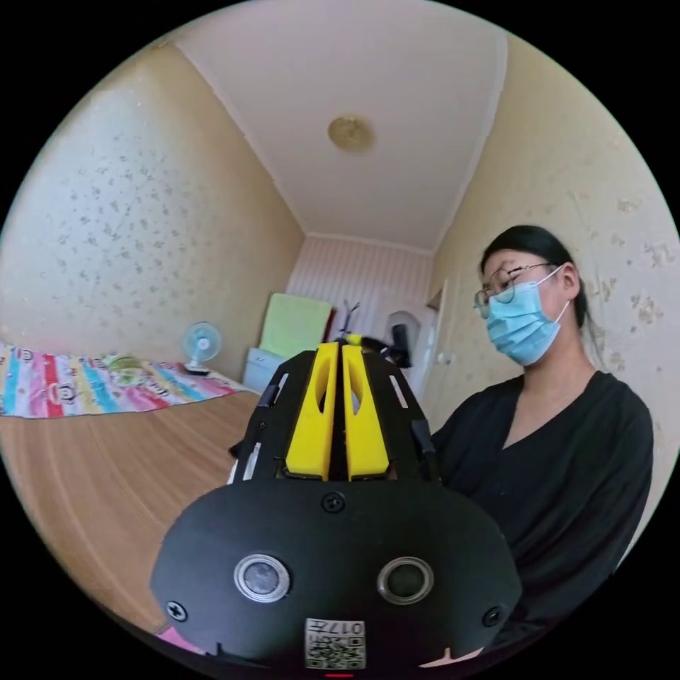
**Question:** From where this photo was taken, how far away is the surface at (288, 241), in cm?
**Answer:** It's roughly 265.3cm from the lens.

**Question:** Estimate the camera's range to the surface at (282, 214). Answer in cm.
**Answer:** 232.3cm.

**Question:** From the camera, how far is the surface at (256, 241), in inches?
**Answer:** About 80.7in.

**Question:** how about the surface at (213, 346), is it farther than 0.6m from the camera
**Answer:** yes

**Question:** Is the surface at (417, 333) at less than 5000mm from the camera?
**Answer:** yes

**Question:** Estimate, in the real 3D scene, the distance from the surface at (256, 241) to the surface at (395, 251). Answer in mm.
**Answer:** Close to 2036mm.

